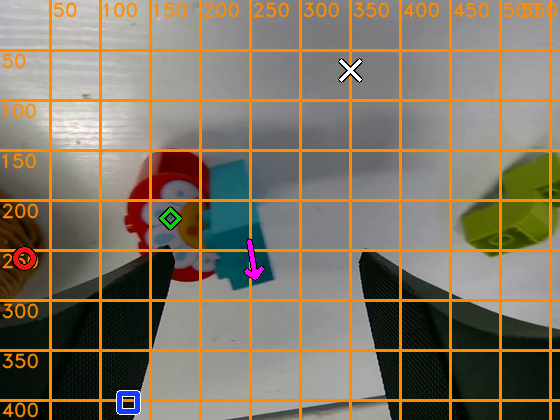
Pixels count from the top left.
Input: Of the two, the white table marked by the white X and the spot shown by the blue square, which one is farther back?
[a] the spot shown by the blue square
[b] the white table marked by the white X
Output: b
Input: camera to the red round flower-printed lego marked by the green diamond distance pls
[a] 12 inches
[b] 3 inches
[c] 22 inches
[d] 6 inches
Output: d
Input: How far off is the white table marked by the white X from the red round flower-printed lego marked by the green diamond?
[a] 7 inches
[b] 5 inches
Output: b
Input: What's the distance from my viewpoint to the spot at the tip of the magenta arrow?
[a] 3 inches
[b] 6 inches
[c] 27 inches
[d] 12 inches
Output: b
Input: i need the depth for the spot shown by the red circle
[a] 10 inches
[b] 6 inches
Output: b
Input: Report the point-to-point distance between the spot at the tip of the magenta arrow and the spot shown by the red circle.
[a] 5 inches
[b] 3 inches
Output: a
